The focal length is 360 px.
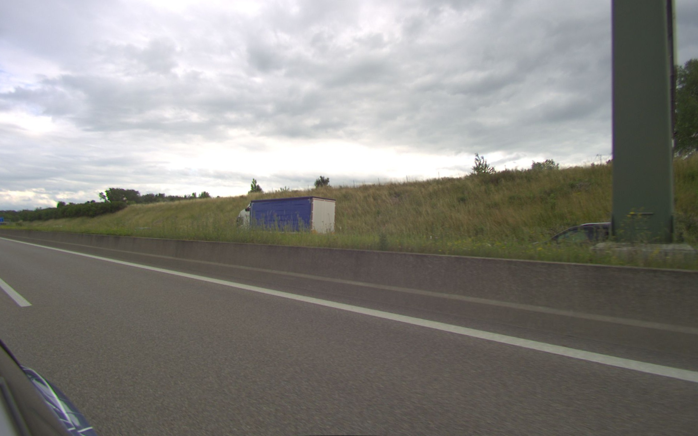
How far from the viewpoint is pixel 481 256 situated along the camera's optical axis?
5542 mm

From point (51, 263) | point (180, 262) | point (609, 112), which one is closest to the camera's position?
point (609, 112)

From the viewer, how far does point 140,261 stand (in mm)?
14068

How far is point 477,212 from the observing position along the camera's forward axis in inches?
1452

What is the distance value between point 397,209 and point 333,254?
37.9 metres

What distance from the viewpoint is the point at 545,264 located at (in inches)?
194

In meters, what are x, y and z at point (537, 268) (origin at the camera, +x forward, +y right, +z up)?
(4.96, 2.65, -0.69)

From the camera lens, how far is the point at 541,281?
4955 millimetres

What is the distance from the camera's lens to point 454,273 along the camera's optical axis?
5.74 metres

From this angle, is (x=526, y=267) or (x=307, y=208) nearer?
(x=526, y=267)

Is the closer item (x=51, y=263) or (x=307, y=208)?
(x=51, y=263)

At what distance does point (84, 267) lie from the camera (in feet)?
41.6

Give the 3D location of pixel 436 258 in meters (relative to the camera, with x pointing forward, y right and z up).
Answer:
(6.01, 1.54, -0.67)

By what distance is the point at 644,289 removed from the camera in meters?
4.21

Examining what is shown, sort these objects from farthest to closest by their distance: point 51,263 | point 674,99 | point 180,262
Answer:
1. point 51,263
2. point 180,262
3. point 674,99

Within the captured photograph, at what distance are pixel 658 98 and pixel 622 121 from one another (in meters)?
0.53

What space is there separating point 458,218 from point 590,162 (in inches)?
569

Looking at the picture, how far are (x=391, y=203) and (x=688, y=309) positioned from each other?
42972 mm

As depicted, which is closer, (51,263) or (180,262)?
(180,262)

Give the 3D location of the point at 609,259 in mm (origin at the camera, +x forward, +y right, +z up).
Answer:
(4931, 3608, -568)

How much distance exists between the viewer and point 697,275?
3941 mm

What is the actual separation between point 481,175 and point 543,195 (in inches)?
396

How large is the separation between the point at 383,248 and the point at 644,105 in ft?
16.0
